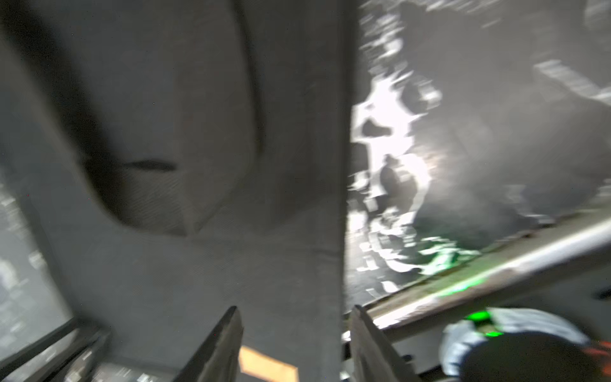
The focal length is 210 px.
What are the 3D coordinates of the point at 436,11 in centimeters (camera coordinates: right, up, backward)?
(6.0, 7.2, -9.1)

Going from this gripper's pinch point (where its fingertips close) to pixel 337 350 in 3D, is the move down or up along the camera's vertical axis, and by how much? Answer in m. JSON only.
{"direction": "down", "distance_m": 0.063}

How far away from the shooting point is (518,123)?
97 millimetres

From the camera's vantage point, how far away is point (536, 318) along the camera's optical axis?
0.357 ft

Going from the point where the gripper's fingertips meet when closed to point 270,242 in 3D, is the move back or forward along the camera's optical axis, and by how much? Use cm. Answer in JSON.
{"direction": "forward", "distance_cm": 5.2}

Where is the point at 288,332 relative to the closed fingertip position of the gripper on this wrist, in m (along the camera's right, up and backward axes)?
(-0.007, -0.053, -0.076)

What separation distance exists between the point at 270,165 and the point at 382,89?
69 millimetres

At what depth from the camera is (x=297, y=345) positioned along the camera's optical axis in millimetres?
174

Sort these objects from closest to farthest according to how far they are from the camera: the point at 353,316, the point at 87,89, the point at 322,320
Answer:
1. the point at 353,316
2. the point at 87,89
3. the point at 322,320

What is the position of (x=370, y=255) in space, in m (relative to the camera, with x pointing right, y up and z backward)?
(0.047, -0.036, -0.135)

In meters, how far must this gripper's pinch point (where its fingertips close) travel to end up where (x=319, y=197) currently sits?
0.06

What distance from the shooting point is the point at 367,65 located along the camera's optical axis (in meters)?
0.10

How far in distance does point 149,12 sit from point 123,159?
7.6 centimetres

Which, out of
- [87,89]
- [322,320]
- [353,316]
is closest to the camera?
[353,316]

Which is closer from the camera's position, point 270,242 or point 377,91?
point 377,91

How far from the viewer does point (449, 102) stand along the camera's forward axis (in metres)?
0.10

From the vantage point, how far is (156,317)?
187 mm

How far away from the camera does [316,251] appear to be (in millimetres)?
143

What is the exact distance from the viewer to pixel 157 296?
0.18 m

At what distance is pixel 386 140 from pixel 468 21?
54mm

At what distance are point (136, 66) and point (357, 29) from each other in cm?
11.4

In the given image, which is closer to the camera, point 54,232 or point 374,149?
point 374,149

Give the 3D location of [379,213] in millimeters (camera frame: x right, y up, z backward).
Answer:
(48, -10, -124)

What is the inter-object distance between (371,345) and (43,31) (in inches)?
8.49

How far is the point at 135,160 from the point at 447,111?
172 mm

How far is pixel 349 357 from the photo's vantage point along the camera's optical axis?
6.24 inches
